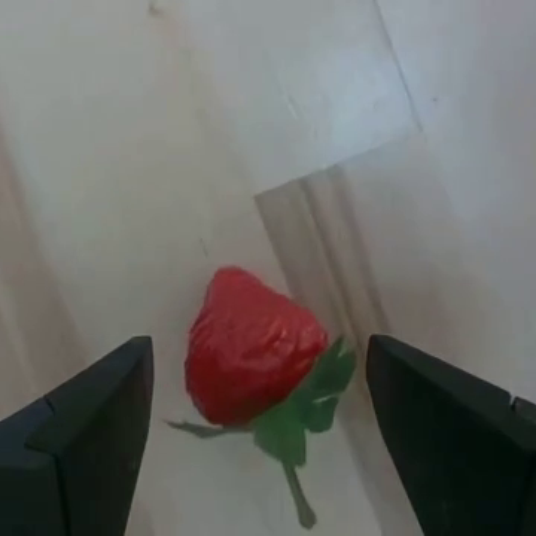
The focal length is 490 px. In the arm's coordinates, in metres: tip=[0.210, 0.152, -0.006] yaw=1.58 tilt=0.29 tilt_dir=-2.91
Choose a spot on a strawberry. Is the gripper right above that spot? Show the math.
Strawberry: pixel (249, 358)
Spot straight below the gripper: (263, 353)
Offset right in the picture ~ -0.004 m
Offset up in the picture ~ 0.004 m
Picture right, in the arm's axes = (cos(yaw), sin(yaw)) = (cos(1.58), sin(1.58)) = (-0.009, 1.000)
Picture up, in the arm's axes = (-sin(yaw), cos(yaw)) = (-1.000, -0.009)
Move = offset right * picture right + offset up * picture up = -0.004 * (-0.009, 1.000) + 0.004 * (-1.000, -0.009) = (-0.004, -0.004) m
New position = tip + move = (0.210, 0.152) + (-0.004, -0.004) = (0.206, 0.148) m
Distance to move = sqrt((-0.004)**2 + (-0.004)**2) = 0.006 m
Lined up (within 0.02 m)? 0.006 < 0.02, so yes
